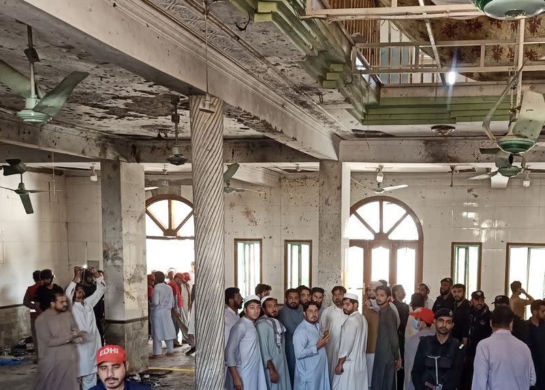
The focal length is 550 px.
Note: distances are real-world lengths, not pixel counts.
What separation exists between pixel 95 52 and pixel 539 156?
8643 mm

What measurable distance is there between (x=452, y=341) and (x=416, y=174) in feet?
32.9

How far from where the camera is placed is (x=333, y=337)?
728 centimetres

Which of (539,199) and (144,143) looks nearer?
(144,143)

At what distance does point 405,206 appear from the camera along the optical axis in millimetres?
15289

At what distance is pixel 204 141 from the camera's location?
502 cm

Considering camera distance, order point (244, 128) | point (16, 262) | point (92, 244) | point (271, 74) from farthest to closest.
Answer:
point (92, 244)
point (16, 262)
point (244, 128)
point (271, 74)

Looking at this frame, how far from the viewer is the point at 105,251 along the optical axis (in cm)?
967

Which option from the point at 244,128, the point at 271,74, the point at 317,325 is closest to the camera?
the point at 271,74

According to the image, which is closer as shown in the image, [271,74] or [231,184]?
[271,74]

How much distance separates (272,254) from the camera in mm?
16250

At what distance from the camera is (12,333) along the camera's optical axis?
41.4 feet

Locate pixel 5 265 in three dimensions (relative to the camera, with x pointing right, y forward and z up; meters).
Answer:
(-6.24, 12.95, -1.65)

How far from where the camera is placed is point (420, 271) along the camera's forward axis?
49.6 feet

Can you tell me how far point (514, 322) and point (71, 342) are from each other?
5.45m

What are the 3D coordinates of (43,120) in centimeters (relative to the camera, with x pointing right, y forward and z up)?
(-151, 364, 49)

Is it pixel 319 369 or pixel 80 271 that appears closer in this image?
pixel 319 369

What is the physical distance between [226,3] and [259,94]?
8.50 feet

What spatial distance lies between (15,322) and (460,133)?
10560mm

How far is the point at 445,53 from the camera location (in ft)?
22.7

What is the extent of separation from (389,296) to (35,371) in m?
6.74

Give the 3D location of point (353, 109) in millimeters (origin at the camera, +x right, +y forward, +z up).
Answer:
(1107, 7539, 1158)

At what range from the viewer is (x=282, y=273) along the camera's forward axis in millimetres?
16172
